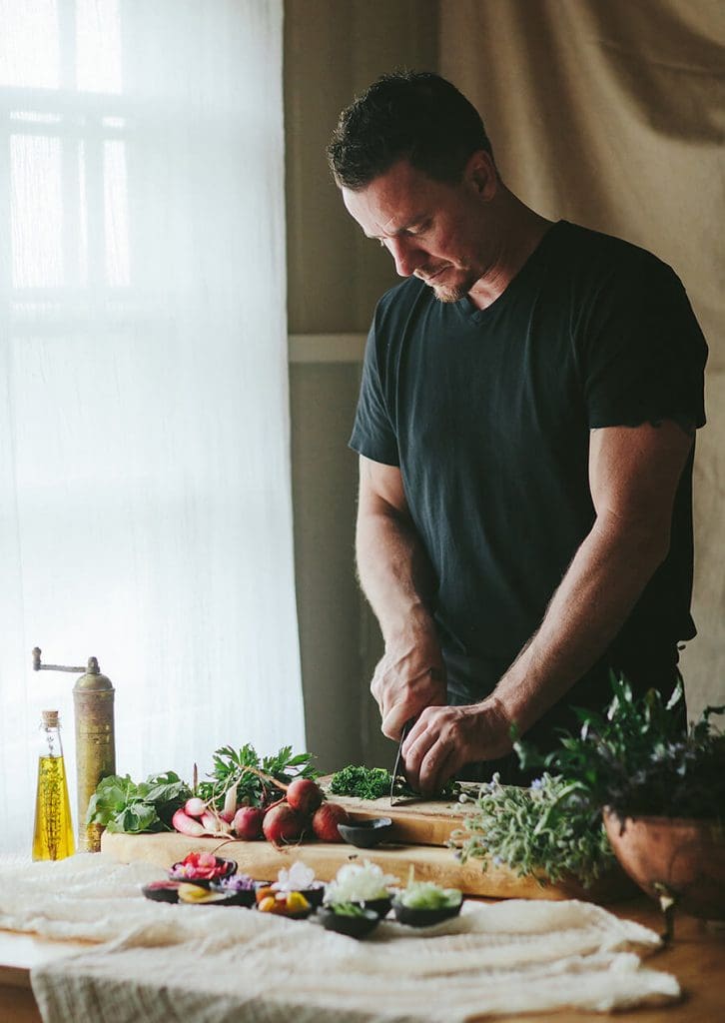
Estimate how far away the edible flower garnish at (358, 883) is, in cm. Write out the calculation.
Endpoints: (326, 887), (391, 890)
Actual size ≈ 7.9 cm
Apparent size = sqrt((391 - 326)^2 + (890 - 887)^2) = 65 px
Focal length ≈ 1330 px
Depth = focal length * actual size / apparent size = 1330 * 7.9 / 65 = 161.6 cm
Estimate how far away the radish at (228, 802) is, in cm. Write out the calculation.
Endpoints: (236, 782), (225, 822)
Actual size ≈ 6.3 cm
Apparent size = sqrt((236 - 225)^2 + (822 - 782)^2) = 41 px
Depth = focal length * actual size / apparent size = 1330 * 6.3 / 41 = 204.4 cm
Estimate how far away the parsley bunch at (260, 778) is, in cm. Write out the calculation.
Endpoints: (204, 776), (317, 774)
Actual size ≈ 17.5 cm
Apparent size = sqrt((317 - 204)^2 + (776 - 774)^2) = 113 px
Depth = focal length * actual size / apparent size = 1330 * 17.5 / 113 = 206.0 cm
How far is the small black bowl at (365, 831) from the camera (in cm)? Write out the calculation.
Endpoints: (337, 827), (392, 827)
Actual size ≈ 7.6 cm
Apparent size = 392 - 337 = 55 px
Depth = focal length * actual size / apparent size = 1330 * 7.6 / 55 = 183.8 cm
